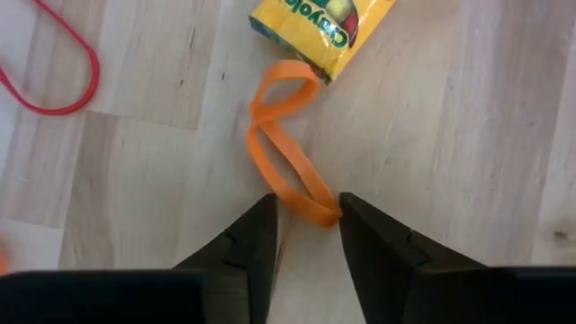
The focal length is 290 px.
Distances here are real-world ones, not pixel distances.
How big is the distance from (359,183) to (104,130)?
9.9cm

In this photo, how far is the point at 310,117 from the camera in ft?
0.36

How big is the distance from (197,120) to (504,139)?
116 millimetres

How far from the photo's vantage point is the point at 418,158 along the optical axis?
0.11 m

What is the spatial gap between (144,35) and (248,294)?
0.335ft

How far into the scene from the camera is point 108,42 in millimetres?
112

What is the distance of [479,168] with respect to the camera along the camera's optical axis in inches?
4.30

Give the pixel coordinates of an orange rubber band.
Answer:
(283,145)

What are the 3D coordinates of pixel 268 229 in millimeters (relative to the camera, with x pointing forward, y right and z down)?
(81, -5, 19)

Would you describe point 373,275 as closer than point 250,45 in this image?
Yes

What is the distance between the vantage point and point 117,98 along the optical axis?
0.11 meters

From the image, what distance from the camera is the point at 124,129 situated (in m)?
0.11

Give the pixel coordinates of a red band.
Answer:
[54,72]

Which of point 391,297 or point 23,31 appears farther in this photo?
point 23,31

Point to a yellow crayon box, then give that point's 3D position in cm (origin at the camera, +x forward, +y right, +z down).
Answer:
(319, 28), at (9.1, 1.0, -4.1)

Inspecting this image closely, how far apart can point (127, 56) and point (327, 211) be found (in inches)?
3.77

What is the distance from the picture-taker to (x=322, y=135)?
11.0cm

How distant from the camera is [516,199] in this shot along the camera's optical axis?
109mm

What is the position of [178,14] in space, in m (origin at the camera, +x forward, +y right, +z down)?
(0.111, -0.041, -0.055)
